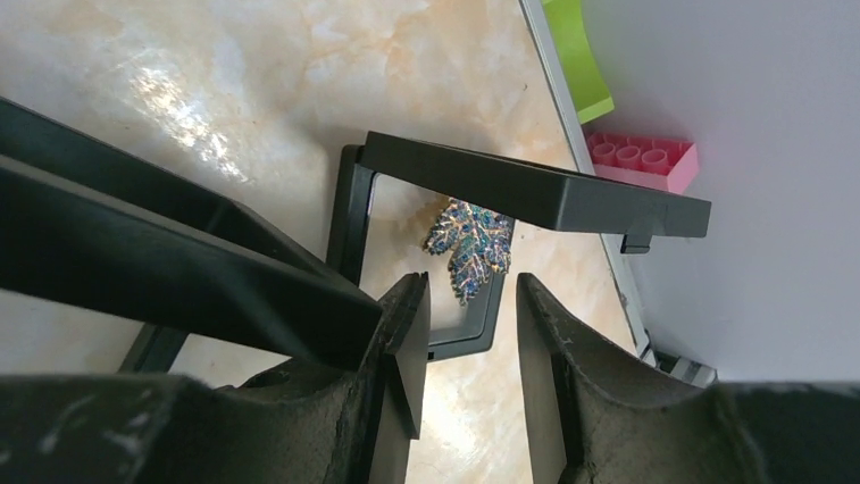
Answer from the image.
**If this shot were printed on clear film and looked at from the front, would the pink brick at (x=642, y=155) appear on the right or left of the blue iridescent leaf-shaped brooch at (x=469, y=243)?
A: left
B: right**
B: right

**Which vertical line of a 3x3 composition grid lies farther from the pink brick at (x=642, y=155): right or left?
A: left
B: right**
A: left

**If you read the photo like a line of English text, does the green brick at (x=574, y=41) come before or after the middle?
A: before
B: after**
B: after

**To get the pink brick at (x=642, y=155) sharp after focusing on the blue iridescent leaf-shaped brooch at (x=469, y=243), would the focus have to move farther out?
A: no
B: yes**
B: yes

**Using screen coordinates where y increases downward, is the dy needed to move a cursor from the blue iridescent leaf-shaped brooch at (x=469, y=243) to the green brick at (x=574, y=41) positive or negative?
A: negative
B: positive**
A: negative

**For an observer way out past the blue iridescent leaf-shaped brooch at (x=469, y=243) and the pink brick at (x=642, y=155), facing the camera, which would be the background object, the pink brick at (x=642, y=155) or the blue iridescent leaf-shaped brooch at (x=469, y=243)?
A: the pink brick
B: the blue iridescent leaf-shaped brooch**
B: the blue iridescent leaf-shaped brooch

